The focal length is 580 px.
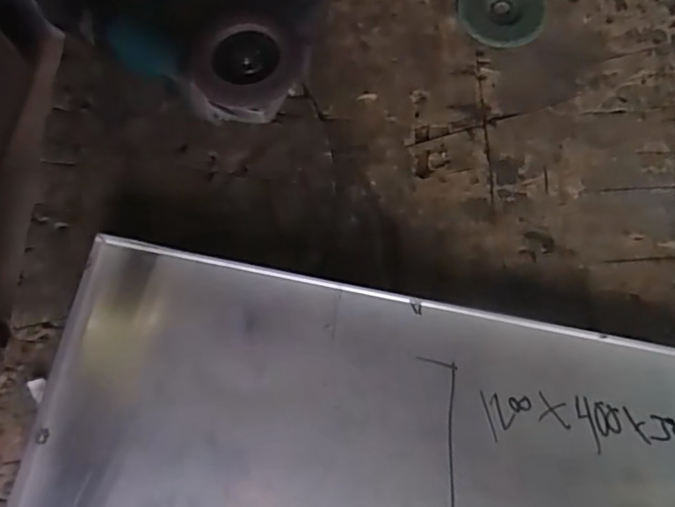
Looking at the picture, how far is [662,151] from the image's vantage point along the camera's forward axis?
0.557 m

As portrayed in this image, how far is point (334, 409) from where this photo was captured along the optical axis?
0.480m

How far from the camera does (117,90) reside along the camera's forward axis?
568mm

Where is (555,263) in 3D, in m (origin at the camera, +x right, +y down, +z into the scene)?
(0.195, 0.009, 0.525)

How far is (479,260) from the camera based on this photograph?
1.729 feet

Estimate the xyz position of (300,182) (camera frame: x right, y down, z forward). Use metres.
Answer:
(-0.036, -0.067, 0.548)

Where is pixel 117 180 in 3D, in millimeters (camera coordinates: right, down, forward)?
(-213, -71, 549)

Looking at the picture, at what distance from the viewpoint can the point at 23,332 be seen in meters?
0.502

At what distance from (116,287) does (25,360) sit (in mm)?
101

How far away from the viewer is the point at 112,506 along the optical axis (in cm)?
45.7

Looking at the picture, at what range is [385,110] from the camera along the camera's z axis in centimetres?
57.0

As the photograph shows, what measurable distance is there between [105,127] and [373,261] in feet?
0.980

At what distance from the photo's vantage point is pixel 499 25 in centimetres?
59.4

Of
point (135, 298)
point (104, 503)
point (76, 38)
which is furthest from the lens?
point (76, 38)

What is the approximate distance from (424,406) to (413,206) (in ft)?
0.594

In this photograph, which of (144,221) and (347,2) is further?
(347,2)

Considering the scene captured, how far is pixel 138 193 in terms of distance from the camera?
21.41 inches

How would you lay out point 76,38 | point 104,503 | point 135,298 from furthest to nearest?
point 76,38 → point 135,298 → point 104,503

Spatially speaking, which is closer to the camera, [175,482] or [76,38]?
[175,482]

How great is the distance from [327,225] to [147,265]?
0.547 ft

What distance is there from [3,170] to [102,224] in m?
1.068

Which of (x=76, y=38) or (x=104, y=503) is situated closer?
(x=104, y=503)

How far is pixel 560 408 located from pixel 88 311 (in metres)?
0.414
